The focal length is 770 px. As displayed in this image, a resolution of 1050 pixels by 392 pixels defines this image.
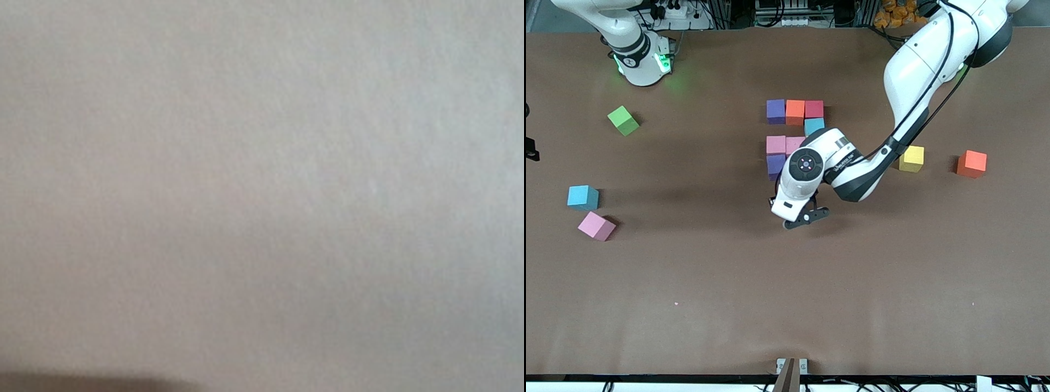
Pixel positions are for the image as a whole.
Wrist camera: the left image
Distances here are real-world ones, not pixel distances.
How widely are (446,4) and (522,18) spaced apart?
0.018 m

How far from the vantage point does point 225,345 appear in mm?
180

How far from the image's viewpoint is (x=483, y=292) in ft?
0.623

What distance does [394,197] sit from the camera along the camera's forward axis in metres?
0.183

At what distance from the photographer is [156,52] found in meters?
0.168

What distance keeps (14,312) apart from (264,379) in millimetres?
62

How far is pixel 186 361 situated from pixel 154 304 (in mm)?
16

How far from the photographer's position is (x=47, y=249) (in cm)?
16.9

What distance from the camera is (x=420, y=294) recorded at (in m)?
0.187

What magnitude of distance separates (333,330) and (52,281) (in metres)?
0.068

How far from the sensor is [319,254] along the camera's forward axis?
0.594ft

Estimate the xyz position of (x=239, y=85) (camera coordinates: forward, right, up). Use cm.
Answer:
(17.2, -0.5, 2.4)

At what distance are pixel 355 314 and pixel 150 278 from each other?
1.96 inches

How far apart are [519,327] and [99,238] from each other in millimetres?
104

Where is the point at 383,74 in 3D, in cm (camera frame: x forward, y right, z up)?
(17.8, 2.6, 2.6)

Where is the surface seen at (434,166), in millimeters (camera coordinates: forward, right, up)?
(184, 39, 6)

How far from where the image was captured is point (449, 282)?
7.40 inches

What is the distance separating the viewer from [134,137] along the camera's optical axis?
169mm
